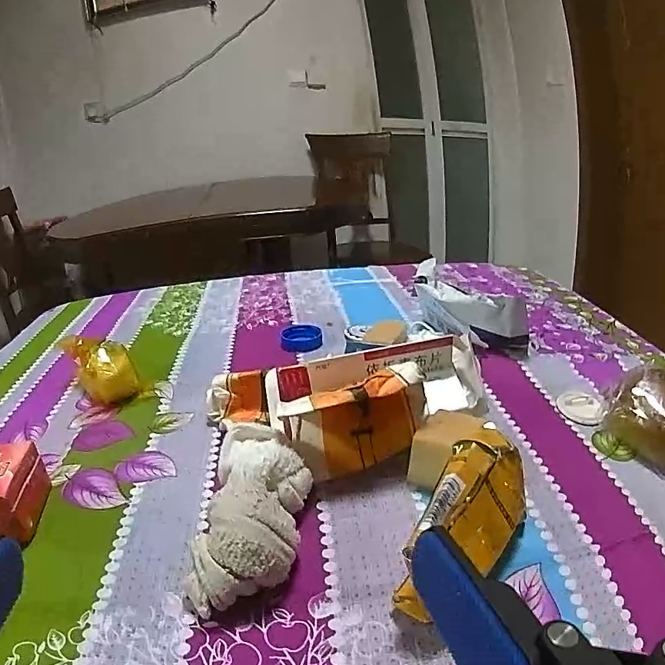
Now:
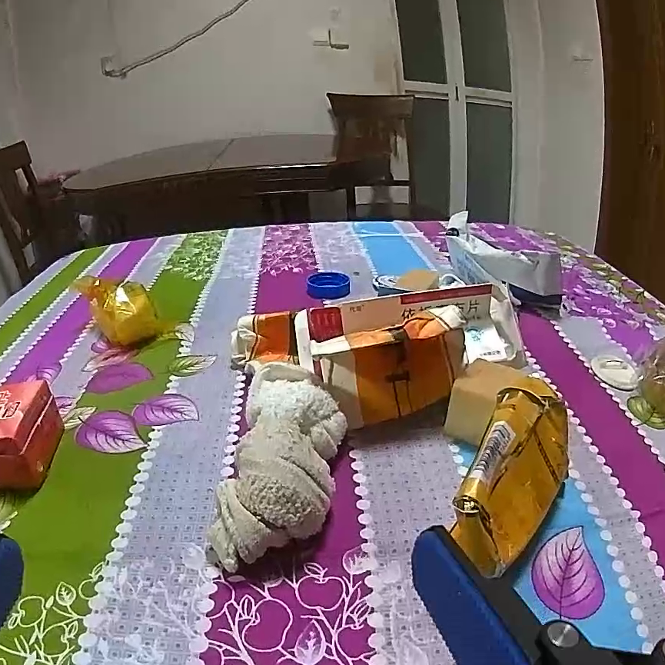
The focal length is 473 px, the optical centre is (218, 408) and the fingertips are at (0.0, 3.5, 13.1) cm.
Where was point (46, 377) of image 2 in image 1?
[33, 436]
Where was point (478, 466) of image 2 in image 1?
[427, 518]
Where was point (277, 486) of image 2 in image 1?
[243, 541]
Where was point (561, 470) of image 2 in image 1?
[516, 512]
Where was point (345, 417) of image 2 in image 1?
[311, 472]
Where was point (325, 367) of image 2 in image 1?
[294, 424]
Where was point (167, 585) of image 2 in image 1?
[147, 631]
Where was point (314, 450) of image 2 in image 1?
[280, 506]
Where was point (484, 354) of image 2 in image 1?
[445, 405]
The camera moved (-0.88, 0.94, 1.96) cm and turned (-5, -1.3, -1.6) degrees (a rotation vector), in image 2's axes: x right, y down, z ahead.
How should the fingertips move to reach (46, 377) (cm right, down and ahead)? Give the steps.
In image 1: (33, 436)
Lens distortion: too large to triangulate
Depth: about 35.2 cm
Right of the camera: about -13.5 cm
Down from the camera: about -2.4 cm
Offset = (right, down, depth) - fingertips = (-13.5, -2.4, 35.2) - (0.0, 3.5, 13.1) = (-13.5, -5.9, 22.1) cm
If I closed now, would that point be between the fingertips? no
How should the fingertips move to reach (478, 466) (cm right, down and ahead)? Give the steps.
In image 1: (427, 518)
Lens distortion: too large to triangulate
Depth: about 15.1 cm
Right of the camera: about 9.4 cm
Down from the camera: about 2.1 cm
Offset = (right, down, depth) - fingertips = (9.4, 2.1, 15.1) - (0.0, 3.5, 13.1) = (9.4, -1.4, 2.0) cm
If I closed now, would that point be between the fingertips? no
